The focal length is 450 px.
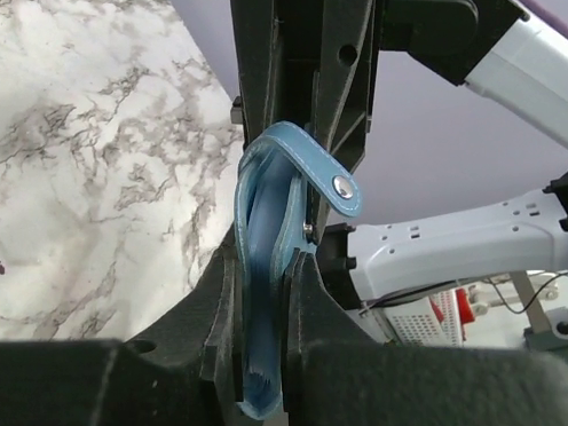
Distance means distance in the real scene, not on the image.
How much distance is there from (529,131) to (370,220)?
0.28 m

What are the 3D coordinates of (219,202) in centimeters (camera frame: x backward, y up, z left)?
(-55.6, 1.4, 8.0)

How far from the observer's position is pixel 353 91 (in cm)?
22.1

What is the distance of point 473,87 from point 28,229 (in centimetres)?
32.8

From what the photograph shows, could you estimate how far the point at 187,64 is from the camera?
607mm

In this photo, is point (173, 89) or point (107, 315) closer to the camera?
point (107, 315)

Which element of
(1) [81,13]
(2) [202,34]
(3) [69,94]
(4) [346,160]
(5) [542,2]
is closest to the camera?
(4) [346,160]

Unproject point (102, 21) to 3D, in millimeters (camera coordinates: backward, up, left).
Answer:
(-482, 208, 197)

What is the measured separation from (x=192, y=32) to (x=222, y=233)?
0.33m

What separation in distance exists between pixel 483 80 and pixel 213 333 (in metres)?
0.28

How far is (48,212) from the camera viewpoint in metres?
0.35

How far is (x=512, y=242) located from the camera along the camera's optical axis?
0.39 m

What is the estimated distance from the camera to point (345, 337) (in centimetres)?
8.0

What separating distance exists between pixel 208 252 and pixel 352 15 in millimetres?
361

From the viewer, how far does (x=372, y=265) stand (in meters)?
0.42

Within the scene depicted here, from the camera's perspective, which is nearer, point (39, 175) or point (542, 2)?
point (39, 175)

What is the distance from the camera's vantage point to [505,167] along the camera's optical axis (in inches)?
26.49

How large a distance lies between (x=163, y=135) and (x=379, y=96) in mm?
325

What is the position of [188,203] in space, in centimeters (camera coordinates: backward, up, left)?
(-50.2, 1.1, 10.7)

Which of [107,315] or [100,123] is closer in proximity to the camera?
[107,315]

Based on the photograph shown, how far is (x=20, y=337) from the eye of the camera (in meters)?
0.29

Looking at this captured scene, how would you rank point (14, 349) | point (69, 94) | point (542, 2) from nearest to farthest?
point (14, 349) < point (69, 94) < point (542, 2)

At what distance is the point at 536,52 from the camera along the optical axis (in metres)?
0.28
